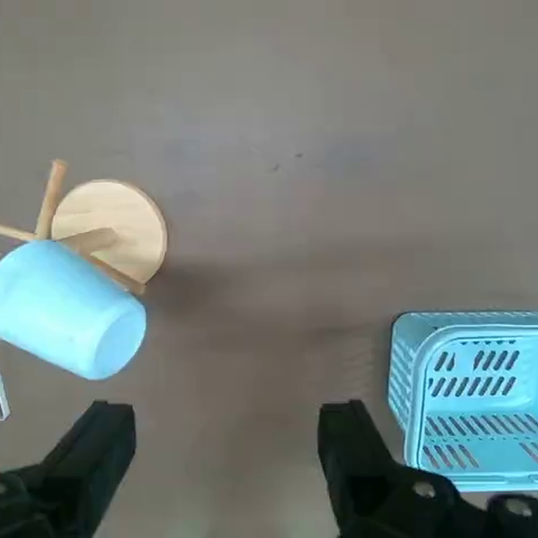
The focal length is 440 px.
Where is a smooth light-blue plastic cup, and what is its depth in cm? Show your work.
Pixel: (47, 302)
Edge pixels: (41, 358), (87, 262)
Apparent size = √((87 − 41)² + (358 − 262)²) = 106 px
Actual size ≈ 6.9 cm
Distance = focal length × actual size ÷ apparent size = 440 × 6.9 ÷ 106 = 28.6 cm
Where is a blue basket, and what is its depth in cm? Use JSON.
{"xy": [501, 395], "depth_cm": 65.1}
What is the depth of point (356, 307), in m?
0.62
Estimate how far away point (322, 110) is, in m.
0.56
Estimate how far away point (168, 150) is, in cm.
56.2
